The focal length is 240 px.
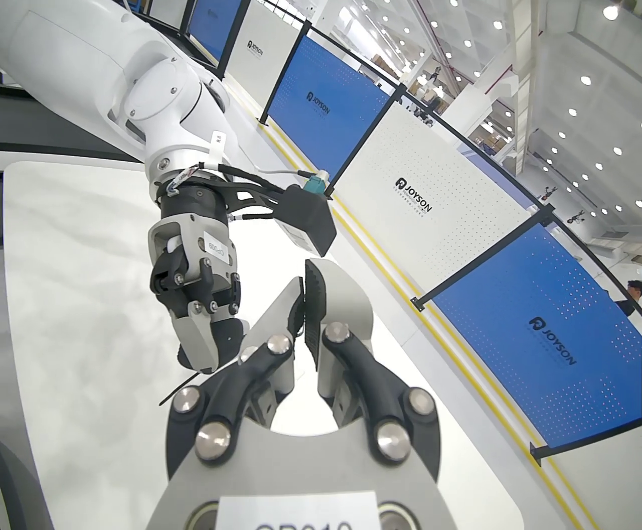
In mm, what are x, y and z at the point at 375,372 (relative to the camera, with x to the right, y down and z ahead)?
(18, 35, 72)

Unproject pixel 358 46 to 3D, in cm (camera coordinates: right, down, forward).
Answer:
(77.9, -360.6, 409.2)

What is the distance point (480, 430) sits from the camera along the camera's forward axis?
1.594 meters

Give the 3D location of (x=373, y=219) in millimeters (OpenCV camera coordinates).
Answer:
(429, -262, 1752)

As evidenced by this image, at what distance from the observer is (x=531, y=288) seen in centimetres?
138.8

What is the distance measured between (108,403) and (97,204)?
0.910ft

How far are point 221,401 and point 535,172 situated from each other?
6530 millimetres

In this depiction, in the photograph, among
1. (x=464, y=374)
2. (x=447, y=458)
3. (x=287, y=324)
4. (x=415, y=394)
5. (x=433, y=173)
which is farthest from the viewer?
(x=464, y=374)

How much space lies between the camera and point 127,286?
0.310 metres

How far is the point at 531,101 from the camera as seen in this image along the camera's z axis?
3.803 m

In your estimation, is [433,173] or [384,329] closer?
[384,329]

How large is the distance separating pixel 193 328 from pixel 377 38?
222.56 inches

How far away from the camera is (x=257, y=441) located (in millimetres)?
57

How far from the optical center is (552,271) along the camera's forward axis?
1.315 m

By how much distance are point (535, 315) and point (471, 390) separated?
2.460 ft

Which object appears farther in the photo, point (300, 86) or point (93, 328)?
point (300, 86)

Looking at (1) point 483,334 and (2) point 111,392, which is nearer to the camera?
(2) point 111,392

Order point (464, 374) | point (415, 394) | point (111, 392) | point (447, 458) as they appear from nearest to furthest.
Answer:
point (415, 394) → point (111, 392) → point (447, 458) → point (464, 374)

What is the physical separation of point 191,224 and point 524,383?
2.278 m

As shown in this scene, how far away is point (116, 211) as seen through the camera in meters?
0.363

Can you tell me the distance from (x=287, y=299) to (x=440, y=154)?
1634 millimetres

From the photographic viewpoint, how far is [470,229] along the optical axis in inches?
56.43

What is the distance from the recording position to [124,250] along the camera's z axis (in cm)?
33.6
